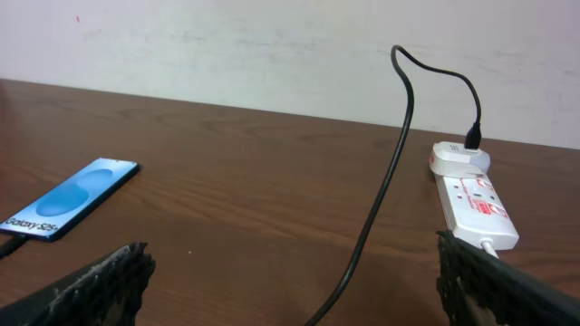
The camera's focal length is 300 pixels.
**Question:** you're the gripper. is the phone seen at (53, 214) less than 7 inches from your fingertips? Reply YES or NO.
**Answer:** NO

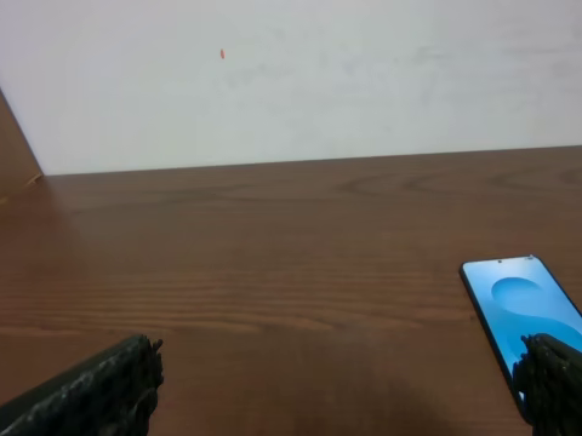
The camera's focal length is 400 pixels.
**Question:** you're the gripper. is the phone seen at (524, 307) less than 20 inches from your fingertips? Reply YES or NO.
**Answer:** YES

